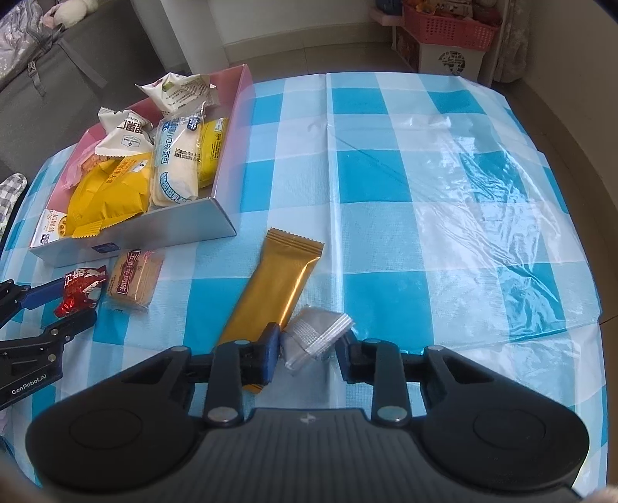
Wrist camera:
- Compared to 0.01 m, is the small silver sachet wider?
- yes
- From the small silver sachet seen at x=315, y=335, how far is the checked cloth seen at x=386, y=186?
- 0.138 m
